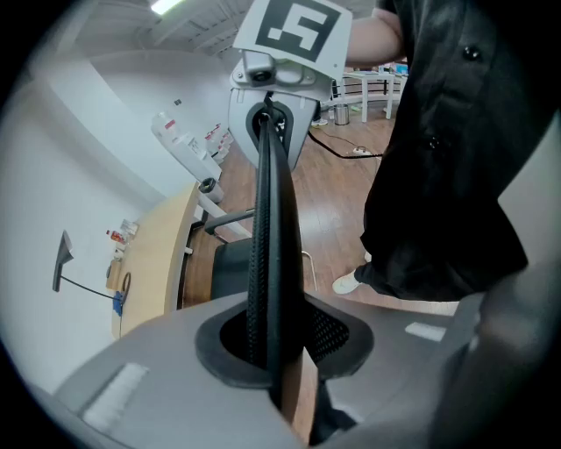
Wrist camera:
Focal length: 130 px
(1) What is the distance between the camera and the surface at (348, 185)? Give it in metres. Number only.
Solution: 1.18
(2) Work out how far the surface at (206, 206) is from the camera's viewpoint. Give it in metres. Number only.
Solution: 0.74
(3) Give me the depth of the surface at (341, 164). Give it in metres. Number only.
Solution: 1.34
(4) How far off is the surface at (332, 118) from whoever took this picture? Give it in metres. Number only.
Solution: 1.89
(5) Measure how far the surface at (200, 210) and the surface at (333, 229) are from each other. Give it in metres. Number only.
Solution: 1.60
(6) what is distance of the surface at (333, 229) to the camera
Give it in metres. Number only.
Solution: 1.04
